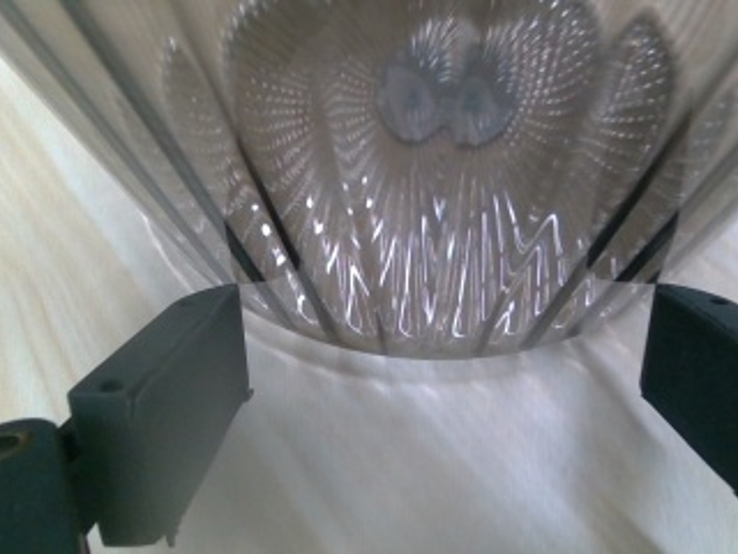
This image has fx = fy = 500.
3D dist the point at (503,425) to the point at (732,326) (cm):
4.9
the point at (610,342) camera range (cm):
9.3
the point at (280,340) depth value (cm):
9.7
the point at (104,266) depth (from camera) (cm):
13.2
z offset the point at (38,352) from the point at (732,326) (cm):
5.0
camera depth of the point at (503,425) (cm):
10.6
